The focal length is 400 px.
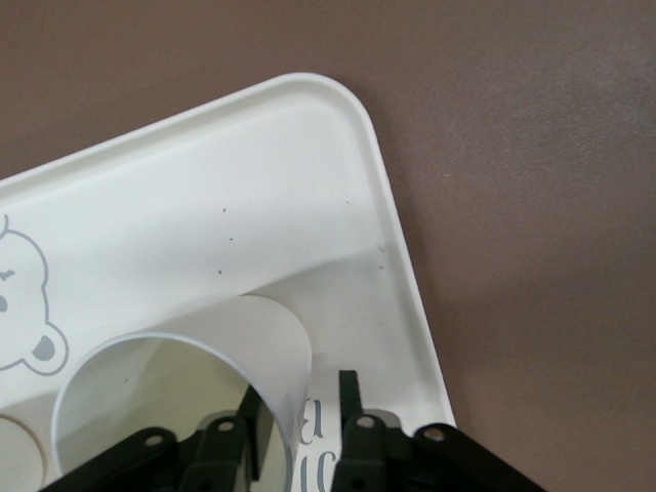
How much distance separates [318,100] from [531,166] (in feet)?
0.32

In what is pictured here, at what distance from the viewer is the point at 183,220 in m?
0.20

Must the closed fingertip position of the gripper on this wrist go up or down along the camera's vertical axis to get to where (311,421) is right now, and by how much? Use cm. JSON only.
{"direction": "down", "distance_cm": 2.7}

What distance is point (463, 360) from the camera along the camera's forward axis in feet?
0.61

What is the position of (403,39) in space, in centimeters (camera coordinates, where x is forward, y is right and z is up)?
(17.1, 3.2, 9.1)

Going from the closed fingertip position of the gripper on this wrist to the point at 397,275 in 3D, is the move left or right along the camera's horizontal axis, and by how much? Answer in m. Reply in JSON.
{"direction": "right", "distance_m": 0.041}

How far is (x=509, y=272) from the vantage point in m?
0.18

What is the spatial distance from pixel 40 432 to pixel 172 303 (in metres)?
0.12

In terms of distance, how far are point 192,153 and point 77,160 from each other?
58 millimetres

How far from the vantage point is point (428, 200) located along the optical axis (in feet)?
0.59

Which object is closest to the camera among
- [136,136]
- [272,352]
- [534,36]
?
[272,352]

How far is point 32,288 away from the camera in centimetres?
21.6

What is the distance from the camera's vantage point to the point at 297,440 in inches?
5.56

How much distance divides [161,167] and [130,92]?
40 millimetres

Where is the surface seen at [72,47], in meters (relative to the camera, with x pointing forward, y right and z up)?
(0.195, -0.128, 0.100)

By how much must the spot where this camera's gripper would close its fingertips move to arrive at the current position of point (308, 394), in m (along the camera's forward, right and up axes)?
(0.032, 0.000, -0.013)

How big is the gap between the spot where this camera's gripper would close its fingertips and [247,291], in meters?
0.06

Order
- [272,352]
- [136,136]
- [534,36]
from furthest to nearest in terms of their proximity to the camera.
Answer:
[136,136] → [534,36] → [272,352]

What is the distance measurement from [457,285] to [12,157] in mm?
237

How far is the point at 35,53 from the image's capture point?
0.20 m

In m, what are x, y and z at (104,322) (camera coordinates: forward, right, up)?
(0.211, -0.121, -0.040)

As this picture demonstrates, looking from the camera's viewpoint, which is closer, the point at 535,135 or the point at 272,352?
the point at 272,352

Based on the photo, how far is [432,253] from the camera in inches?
7.13

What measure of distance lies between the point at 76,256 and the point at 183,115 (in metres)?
0.10

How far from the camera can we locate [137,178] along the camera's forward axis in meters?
0.20

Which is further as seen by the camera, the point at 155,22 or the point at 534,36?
the point at 155,22
